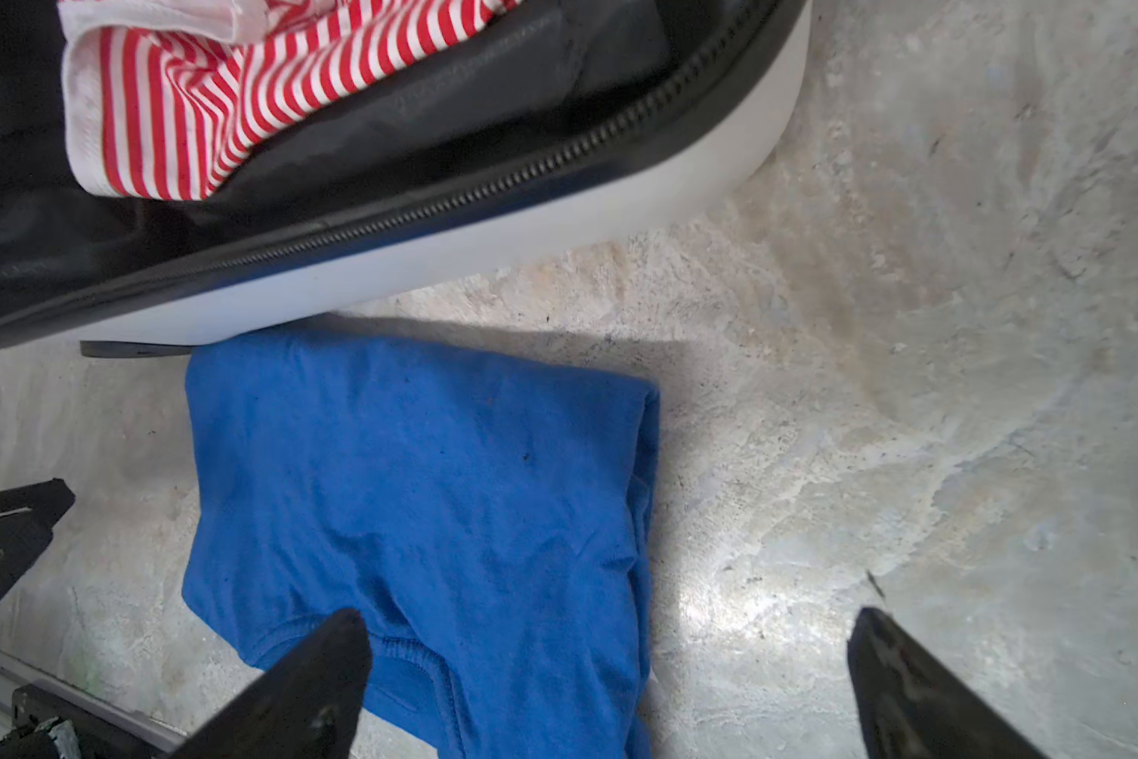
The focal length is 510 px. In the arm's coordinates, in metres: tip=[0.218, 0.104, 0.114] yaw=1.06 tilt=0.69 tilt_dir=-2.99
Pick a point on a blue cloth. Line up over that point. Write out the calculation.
Blue cloth: pixel (427, 484)
Where the gripper would land: (718, 507)
Offset right in the image ≈ -0.115 m
Offset up in the image ≈ 0.004 m
Image right, in the arm's axes = (cos(yaw), sin(yaw)) = (cos(1.06), sin(1.06)) = (0.489, 0.872)
Image up, in the arm's axes = (-sin(yaw), cos(yaw)) = (-0.872, 0.489)
Move = offset right * image right + offset up * image up = -0.115 * (0.489, 0.872) + 0.004 * (-0.872, 0.489) = (-0.060, -0.098) m
Goal = tip + move = (0.218, 0.104) + (-0.060, -0.098) = (0.158, 0.006) m
Length of the move = sqrt((-0.060)^2 + (-0.098)^2) = 0.115 m
Lined up before the move (within 0.02 m)? 0.115 >= 0.02, so no
